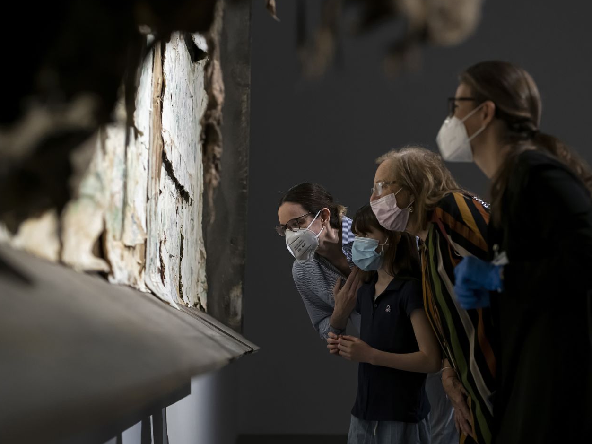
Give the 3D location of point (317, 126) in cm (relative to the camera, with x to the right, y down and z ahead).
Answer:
(20, -88, 629)

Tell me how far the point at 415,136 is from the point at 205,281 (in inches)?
172

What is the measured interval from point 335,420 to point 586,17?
4352 millimetres

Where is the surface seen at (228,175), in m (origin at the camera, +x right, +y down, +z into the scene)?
(-0.25, -0.18, 2.54)

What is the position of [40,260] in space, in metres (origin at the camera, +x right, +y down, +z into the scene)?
(-0.21, 0.03, 0.56)

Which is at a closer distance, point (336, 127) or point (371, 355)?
point (371, 355)

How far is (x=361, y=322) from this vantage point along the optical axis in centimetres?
241

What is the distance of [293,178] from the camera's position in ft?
20.6

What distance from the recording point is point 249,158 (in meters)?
6.29

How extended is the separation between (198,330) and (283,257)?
5176 mm

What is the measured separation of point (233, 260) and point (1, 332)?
81.1 inches

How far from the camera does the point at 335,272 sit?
2.74 metres

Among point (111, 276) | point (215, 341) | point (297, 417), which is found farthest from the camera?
point (297, 417)

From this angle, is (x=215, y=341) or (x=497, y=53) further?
(x=497, y=53)

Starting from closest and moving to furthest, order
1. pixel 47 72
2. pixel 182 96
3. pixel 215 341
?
pixel 47 72, pixel 215 341, pixel 182 96

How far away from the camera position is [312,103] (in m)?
6.31

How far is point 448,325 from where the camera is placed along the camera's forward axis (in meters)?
1.64

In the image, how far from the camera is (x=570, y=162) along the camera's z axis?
1.33 meters

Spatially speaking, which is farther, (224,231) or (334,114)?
(334,114)

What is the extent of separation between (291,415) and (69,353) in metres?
5.77

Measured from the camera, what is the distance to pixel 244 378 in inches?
237

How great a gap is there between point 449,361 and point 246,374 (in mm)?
4372

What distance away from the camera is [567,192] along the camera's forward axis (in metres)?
1.19
